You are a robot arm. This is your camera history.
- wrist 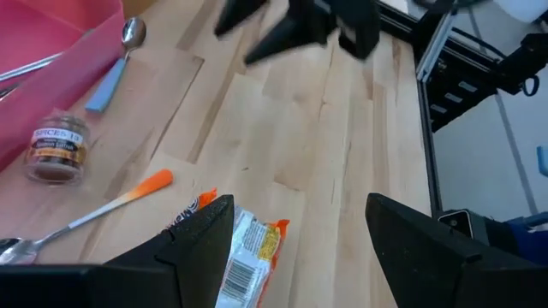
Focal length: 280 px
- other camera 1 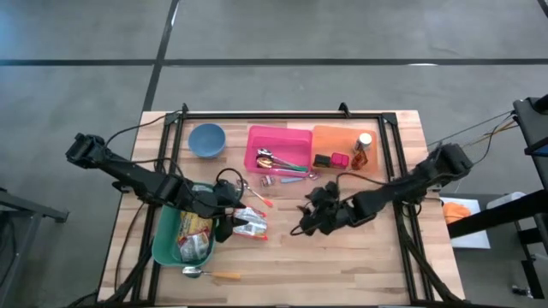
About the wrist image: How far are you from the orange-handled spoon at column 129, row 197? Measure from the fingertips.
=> 21.5 centimeters.
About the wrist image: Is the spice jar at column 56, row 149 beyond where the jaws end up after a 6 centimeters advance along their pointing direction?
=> Yep.
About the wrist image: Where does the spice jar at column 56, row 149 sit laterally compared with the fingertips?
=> 19.2 centimeters to the left.
